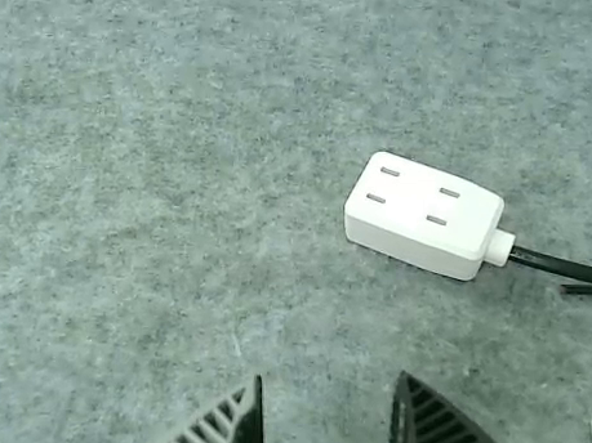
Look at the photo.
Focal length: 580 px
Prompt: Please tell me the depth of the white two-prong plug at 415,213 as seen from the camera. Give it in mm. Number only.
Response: 193

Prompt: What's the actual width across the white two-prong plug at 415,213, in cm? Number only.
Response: 3.3

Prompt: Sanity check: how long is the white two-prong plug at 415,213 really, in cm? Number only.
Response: 5.7

